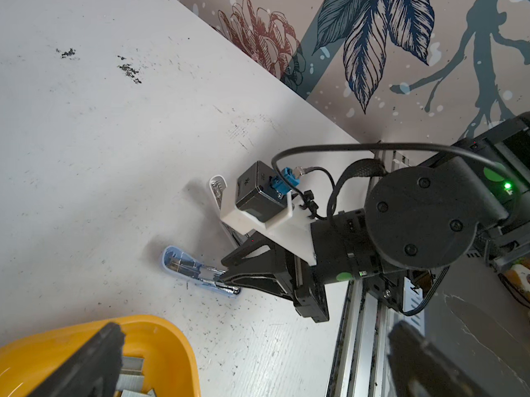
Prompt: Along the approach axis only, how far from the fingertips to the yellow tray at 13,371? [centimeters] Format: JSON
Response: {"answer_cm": 7}

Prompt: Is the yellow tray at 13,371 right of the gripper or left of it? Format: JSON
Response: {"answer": "left"}

